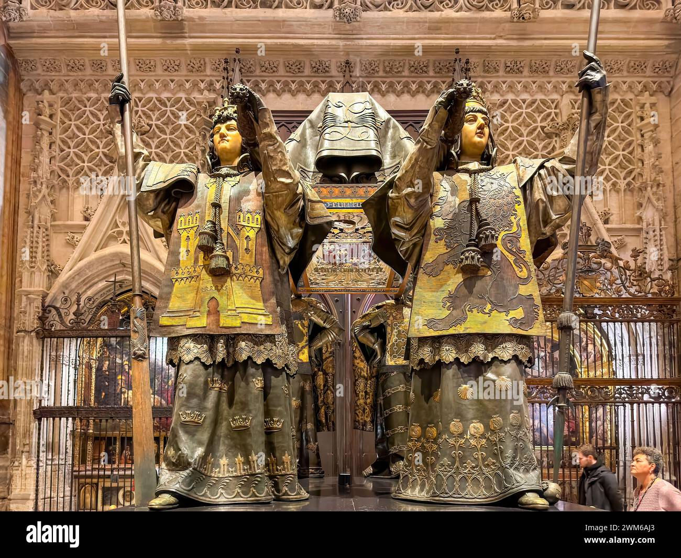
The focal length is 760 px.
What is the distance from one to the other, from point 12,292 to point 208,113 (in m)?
3.62

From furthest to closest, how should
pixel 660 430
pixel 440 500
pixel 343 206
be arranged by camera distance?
pixel 660 430 > pixel 343 206 > pixel 440 500

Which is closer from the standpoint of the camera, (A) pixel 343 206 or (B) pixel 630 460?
(A) pixel 343 206

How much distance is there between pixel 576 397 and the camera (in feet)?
29.0

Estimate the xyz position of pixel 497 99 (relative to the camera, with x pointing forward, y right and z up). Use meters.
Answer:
(10.77, 2.23, 2.55)

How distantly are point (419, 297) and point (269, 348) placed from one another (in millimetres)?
942

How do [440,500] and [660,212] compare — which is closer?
[440,500]

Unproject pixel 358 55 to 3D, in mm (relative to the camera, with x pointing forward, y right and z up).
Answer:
(10625, 246, 3123)

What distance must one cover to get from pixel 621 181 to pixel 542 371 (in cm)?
291

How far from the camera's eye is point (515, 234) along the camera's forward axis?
4.56 m

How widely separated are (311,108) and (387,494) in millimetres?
6948

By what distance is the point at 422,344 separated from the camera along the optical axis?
4.55 metres

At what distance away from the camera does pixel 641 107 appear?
422 inches

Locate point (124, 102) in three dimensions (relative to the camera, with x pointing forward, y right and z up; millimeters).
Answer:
(4801, -1365, 1119)

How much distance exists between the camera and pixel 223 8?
34.6 feet

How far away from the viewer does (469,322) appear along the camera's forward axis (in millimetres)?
4367

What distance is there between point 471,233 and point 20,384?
7386 mm

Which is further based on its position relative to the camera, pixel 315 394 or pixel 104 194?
pixel 104 194

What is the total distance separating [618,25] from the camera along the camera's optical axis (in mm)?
10469

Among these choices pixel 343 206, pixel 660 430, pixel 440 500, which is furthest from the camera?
pixel 660 430

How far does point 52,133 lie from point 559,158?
8194mm

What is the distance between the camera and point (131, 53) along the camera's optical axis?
10625 millimetres

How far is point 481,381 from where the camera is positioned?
432 centimetres
